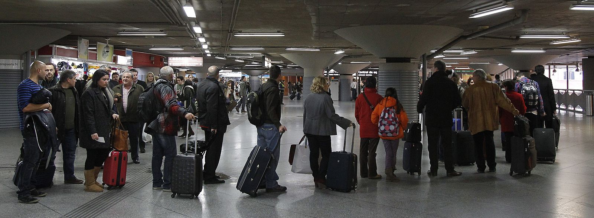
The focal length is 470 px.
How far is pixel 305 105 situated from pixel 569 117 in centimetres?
1677

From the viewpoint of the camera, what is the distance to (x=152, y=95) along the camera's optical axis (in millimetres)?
5582

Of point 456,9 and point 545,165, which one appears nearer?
point 545,165

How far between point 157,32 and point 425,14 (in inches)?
337

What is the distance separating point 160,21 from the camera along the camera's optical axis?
12367mm

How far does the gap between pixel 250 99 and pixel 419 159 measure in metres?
2.59

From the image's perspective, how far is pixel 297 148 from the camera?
19.2 feet

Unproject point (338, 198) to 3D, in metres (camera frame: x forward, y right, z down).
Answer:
(5.25, 0.46, 1.00)

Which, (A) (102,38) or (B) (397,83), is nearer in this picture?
(B) (397,83)

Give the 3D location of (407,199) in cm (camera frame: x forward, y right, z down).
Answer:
(518, 122, 100)

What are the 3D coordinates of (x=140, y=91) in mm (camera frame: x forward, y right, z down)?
(7934, -2647, -301)

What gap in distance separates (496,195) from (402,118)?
1.45m

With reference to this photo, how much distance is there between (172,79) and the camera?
234 inches

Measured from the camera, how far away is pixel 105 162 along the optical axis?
18.4 ft

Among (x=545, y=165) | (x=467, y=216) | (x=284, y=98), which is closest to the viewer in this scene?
(x=467, y=216)

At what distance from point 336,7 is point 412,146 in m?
4.18

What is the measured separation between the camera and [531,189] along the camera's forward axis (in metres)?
5.63

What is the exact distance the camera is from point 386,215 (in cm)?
452

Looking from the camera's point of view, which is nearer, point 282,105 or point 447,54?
point 447,54

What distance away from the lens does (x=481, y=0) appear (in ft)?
29.8

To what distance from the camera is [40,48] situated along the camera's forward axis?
14.8 meters

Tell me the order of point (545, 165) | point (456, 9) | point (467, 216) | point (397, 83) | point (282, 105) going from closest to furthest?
point (467, 216) → point (545, 165) → point (456, 9) → point (397, 83) → point (282, 105)

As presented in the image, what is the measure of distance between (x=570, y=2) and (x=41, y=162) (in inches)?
378
